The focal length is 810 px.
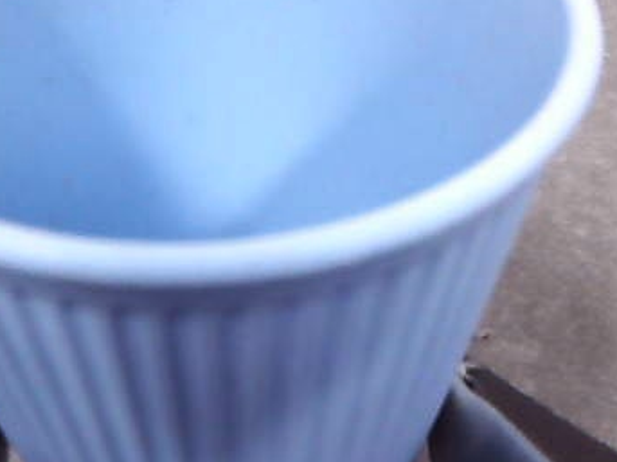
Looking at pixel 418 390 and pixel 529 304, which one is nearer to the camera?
pixel 418 390

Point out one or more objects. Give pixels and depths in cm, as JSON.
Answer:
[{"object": "ribbed blue plastic cup", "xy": [209, 277], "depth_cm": 5.9}]

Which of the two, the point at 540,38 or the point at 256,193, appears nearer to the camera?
the point at 540,38

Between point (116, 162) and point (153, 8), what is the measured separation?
0.085 feet

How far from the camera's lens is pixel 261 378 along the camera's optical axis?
0.071 metres

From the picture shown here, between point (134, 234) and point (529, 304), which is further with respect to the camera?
point (529, 304)

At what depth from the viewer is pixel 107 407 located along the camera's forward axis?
0.245 ft

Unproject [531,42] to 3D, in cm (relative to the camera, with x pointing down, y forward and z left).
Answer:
(-2.0, 8.9, -2.4)

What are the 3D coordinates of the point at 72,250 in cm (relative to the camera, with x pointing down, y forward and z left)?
(0.2, 6.0, 1.8)

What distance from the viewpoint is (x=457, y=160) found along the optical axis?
0.344ft

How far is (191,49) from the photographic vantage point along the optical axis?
0.125 meters

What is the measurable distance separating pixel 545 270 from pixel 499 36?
0.115m

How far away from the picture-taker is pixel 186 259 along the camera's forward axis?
0.060 metres

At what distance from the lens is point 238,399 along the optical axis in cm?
7.3

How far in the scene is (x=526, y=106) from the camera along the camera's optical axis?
87 mm

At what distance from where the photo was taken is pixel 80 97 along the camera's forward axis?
121mm

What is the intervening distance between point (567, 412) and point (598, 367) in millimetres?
15

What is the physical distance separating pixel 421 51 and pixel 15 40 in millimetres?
56
